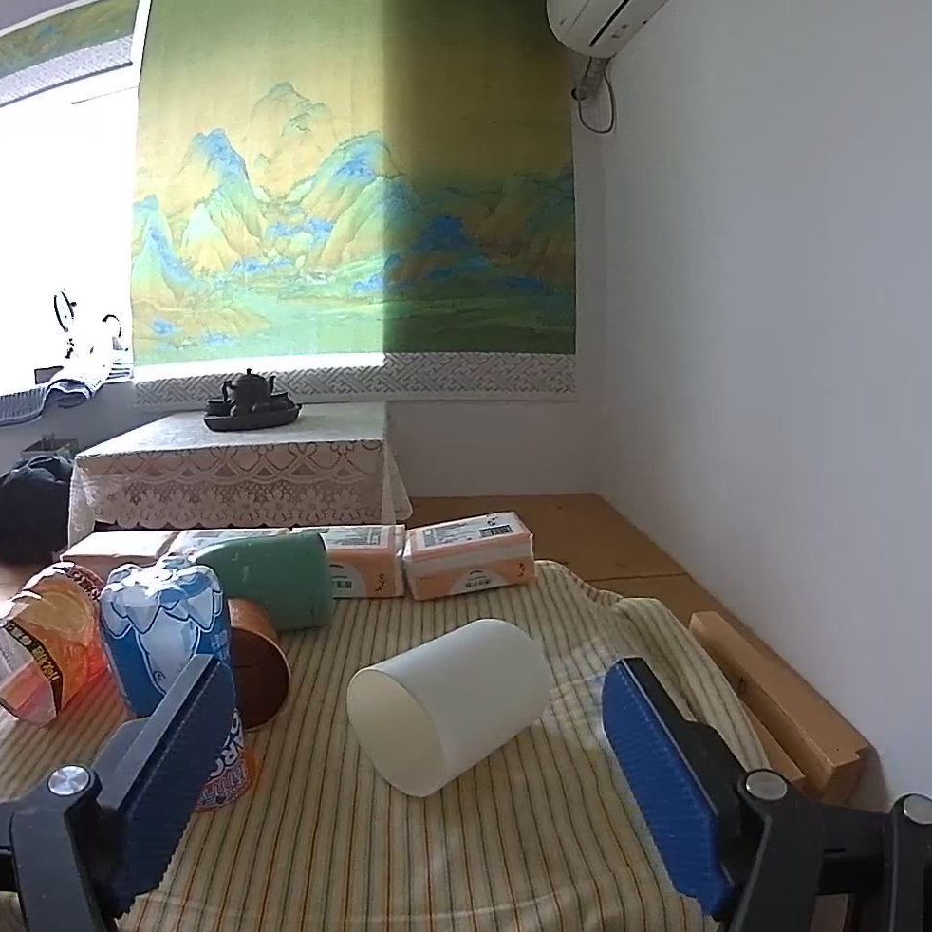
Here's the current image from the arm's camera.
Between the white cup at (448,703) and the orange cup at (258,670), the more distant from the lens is the orange cup.
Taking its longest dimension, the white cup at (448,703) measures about 5 inches.
